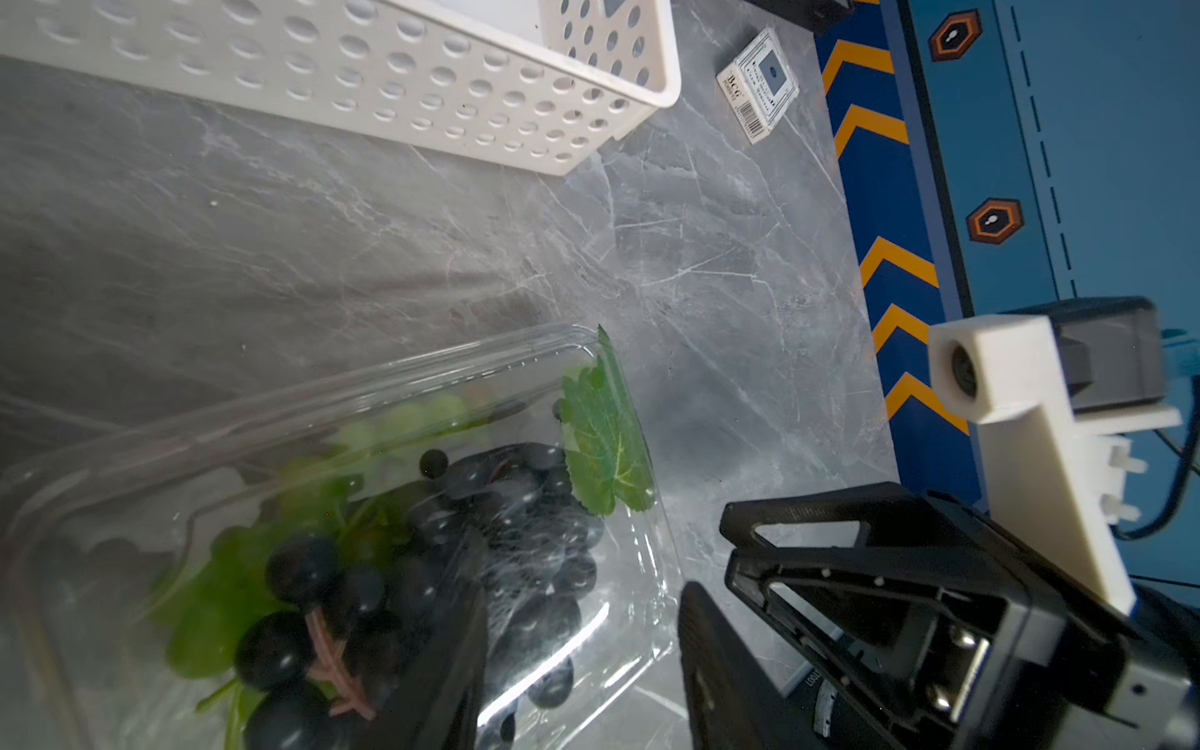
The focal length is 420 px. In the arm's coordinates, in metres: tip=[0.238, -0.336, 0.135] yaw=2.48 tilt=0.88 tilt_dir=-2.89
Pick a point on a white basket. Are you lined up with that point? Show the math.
White basket: pixel (460, 76)
Going straight down, the gripper lands at: (431, 533)
Offset right in the picture ≈ -0.018 m (measured in the arm's xy plane; from this camera angle, the point appears right of the landing spot)
Offset up in the picture ≈ 0.162 m
Picture right, in the arm's axes = (cos(yaw), sin(yaw)) = (cos(2.48), sin(2.48)) = (-0.789, 0.614)
Picture up, in the arm's axes = (-sin(yaw), cos(yaw)) = (-0.614, -0.789)
Move = offset right * picture right + offset up * picture up = -0.018 * (-0.789, 0.614) + 0.162 * (-0.614, -0.789) = (-0.085, -0.139) m
Target = tip + move = (0.238, -0.336) + (-0.085, -0.139) = (0.153, -0.475) m
Length of the move = sqrt((-0.085)^2 + (-0.139)^2) = 0.163 m
Lined up (within 0.02 m)? 0.163 >= 0.02, so no
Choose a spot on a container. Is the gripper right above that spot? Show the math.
Container: pixel (122, 511)
Going straight down, the gripper lands at: (431, 533)
Offset right in the picture ≈ -0.097 m
Offset up in the picture ≈ 0.016 m
Picture right, in the arm's axes = (cos(yaw), sin(yaw)) = (cos(2.48), sin(2.48)) = (-0.789, 0.614)
Picture up, in the arm's axes = (-sin(yaw), cos(yaw)) = (-0.614, -0.789)
Move = offset right * picture right + offset up * picture up = -0.097 * (-0.789, 0.614) + 0.016 * (-0.614, -0.789) = (0.067, -0.072) m
Target = tip + move = (0.238, -0.336) + (0.067, -0.072) = (0.305, -0.408) m
Length of the move = sqrt(0.067^2 + (-0.072)^2) = 0.098 m
Lined up (within 0.02 m)? 0.098 >= 0.02, so no
